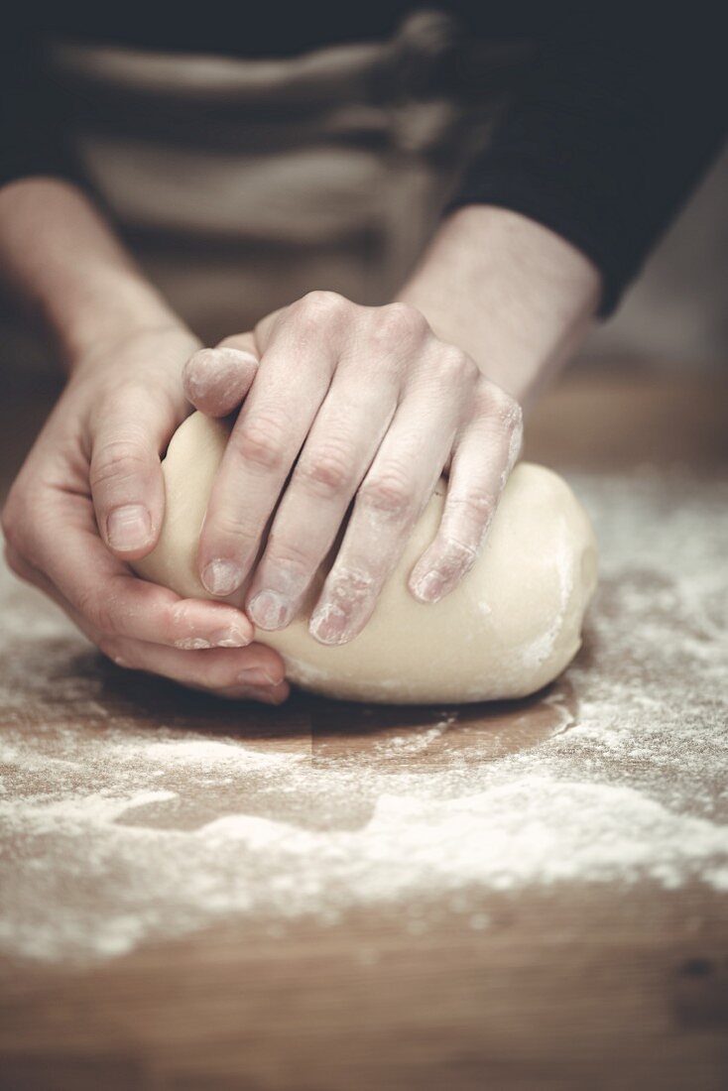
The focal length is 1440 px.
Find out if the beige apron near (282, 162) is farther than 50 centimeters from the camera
Yes
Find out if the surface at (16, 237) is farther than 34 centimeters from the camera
Yes
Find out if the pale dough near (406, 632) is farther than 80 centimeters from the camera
No
